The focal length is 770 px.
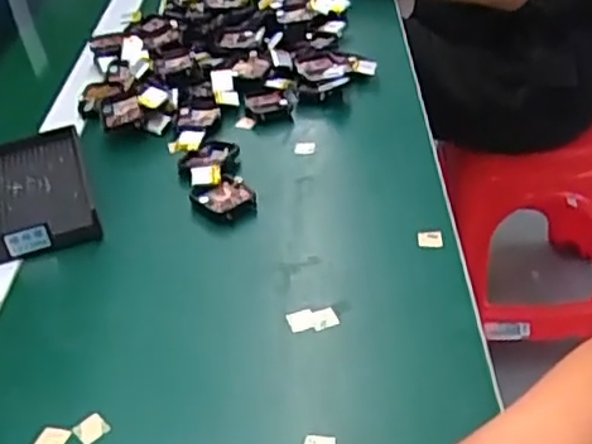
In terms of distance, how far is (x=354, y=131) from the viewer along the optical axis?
0.64m

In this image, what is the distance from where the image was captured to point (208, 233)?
0.54 m

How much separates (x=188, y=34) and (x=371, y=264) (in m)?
0.35

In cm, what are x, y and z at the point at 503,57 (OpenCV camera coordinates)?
(27.6, -22.0, 101.8)

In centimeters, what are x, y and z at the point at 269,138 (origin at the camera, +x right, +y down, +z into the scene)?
(-2.2, -7.0, 63.9)

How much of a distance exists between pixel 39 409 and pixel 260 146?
0.939 feet

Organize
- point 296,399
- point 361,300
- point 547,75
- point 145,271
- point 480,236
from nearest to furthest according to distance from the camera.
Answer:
point 296,399
point 361,300
point 145,271
point 547,75
point 480,236

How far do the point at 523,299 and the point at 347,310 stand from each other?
1.17 metres

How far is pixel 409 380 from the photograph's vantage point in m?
0.42

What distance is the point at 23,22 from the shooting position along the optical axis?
188.9 centimetres

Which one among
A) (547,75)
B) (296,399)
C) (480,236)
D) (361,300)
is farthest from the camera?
(480,236)

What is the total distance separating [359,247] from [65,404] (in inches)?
8.26

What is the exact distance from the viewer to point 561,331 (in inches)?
49.44

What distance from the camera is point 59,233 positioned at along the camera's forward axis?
0.53 meters

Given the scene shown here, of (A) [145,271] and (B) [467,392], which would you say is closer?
(B) [467,392]

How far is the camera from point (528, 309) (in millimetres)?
1269

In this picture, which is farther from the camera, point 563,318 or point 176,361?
point 563,318

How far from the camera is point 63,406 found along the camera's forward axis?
41.8 cm

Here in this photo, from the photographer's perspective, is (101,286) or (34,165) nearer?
(101,286)

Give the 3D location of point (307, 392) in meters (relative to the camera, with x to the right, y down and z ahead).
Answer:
(0.006, 0.092, 0.413)

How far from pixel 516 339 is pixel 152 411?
3.178 feet

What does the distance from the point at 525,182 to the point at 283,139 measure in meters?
0.64

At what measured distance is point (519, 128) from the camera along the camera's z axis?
3.575 ft
